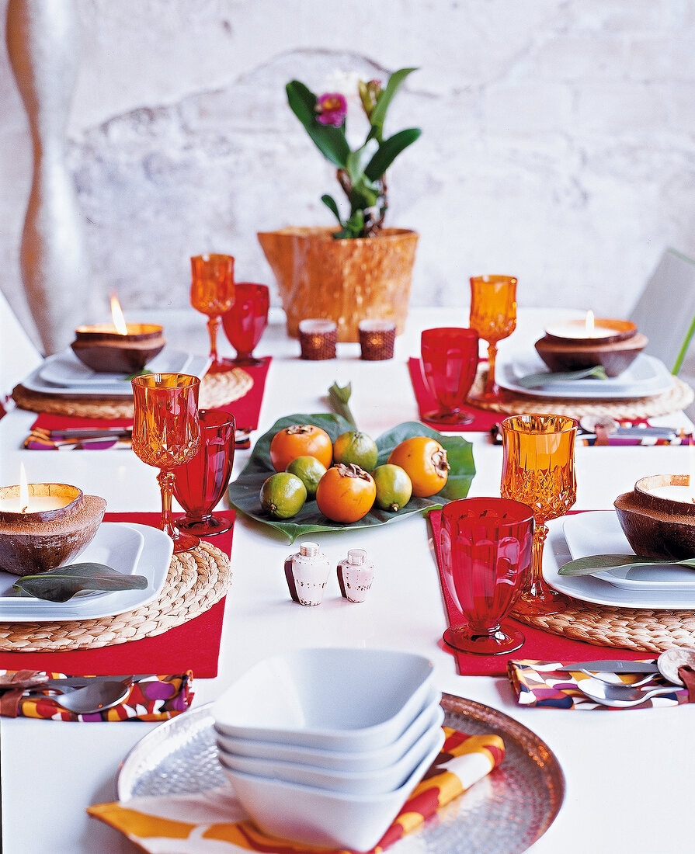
How far off is the white square bowl located at 341,778 from whoever took this picture? (Unit: cm) Tell me briefly.
Answer:
96 centimeters.
Distance of the orange drinking glass located at 539,487 relative to the bark plant pot located at 342,275? (Unit: cm) Tell me briefly.
Answer:
They're about 111 centimeters apart.
Compare the depth of the red placemat located at 533,637 and the bark plant pot; which is closer to the camera? Tell me briefly.
Answer:
Pretty sure it's the red placemat.
Distance from the woven straw placemat located at 125,406 to the red placemat located at 533,637? (Unit: cm) Tell me briefly.
Answer:
It comes to 90 centimeters.
